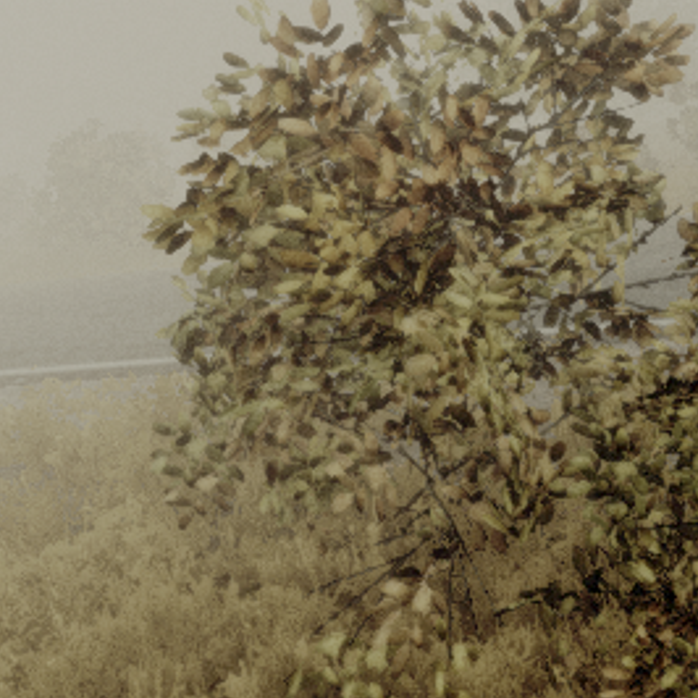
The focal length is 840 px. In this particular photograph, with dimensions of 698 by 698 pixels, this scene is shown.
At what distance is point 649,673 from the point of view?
10.3ft

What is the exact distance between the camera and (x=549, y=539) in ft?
16.5

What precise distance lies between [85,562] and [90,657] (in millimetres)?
1415

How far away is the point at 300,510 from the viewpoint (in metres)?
6.68

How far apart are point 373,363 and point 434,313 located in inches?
19.8

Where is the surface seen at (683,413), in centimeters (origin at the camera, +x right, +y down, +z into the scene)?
(121, 23, 293)

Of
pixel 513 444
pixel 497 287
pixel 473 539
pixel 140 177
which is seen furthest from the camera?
pixel 140 177

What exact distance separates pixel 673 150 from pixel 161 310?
19.1 meters

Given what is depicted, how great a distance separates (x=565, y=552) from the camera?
4.87 meters

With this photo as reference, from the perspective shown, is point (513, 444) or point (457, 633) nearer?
point (513, 444)

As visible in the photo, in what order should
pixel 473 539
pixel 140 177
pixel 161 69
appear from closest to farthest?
pixel 473 539
pixel 140 177
pixel 161 69

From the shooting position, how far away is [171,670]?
483 centimetres

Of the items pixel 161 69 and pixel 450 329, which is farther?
pixel 161 69

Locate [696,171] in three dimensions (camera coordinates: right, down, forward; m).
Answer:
(7.96, -4.05, 17.88)

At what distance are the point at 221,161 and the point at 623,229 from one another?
7.03 feet

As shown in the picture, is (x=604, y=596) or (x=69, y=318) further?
(x=69, y=318)

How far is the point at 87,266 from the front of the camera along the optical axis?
22.6m

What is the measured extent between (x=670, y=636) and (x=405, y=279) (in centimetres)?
185

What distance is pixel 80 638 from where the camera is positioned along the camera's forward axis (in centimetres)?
518

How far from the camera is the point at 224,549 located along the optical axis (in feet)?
20.7
